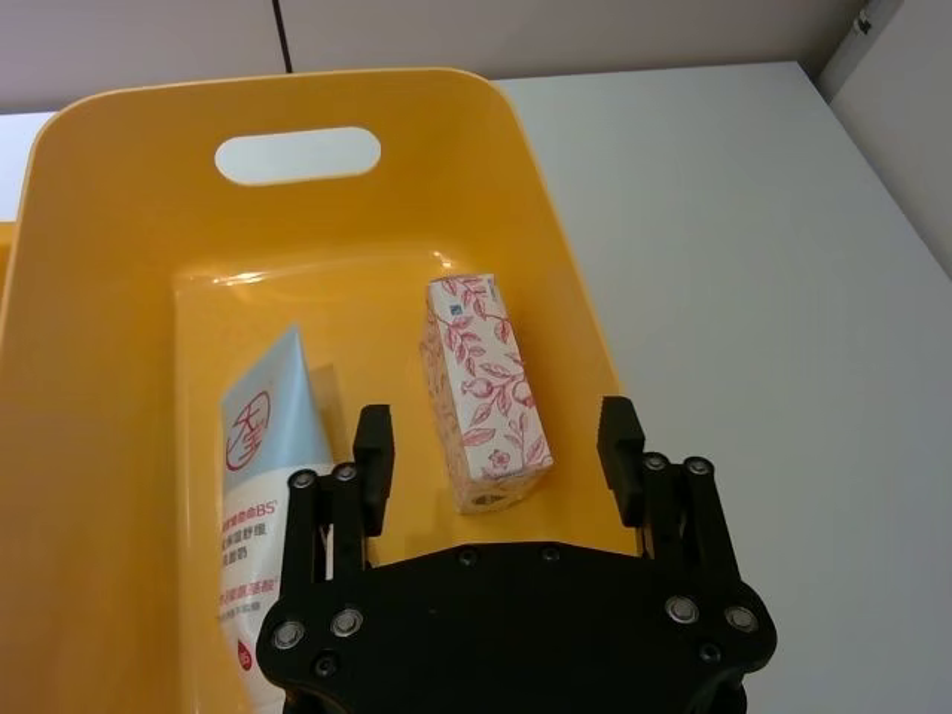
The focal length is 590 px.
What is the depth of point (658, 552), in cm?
13.3
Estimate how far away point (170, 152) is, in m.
0.275
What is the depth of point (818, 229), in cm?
41.9
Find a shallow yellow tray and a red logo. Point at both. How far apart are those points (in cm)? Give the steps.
Shallow yellow tray: pixel (130, 323), depth ~ 28.6 cm
Red logo: pixel (246, 435), depth ~ 26.5 cm
Offset across the image ~ 8.4 cm
Depth offset = 28.6 - 26.5 = 2.1 cm
Distance = sqrt(offset across the image**2 + depth offset**2) = sqrt(8.4**2 + 2.1**2) = 8.7 cm
